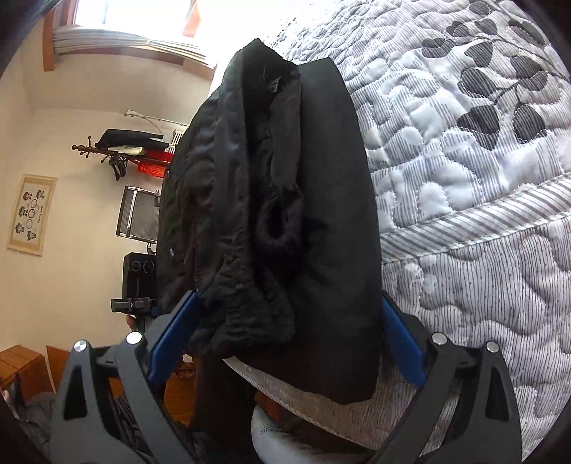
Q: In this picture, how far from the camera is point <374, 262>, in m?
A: about 0.10 meters
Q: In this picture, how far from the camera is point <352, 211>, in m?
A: about 0.11 meters
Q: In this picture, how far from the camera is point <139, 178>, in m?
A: about 1.96 meters
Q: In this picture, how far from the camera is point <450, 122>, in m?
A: about 0.08 meters
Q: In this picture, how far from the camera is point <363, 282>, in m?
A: about 0.10 meters
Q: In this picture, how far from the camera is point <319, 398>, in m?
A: about 0.13 meters
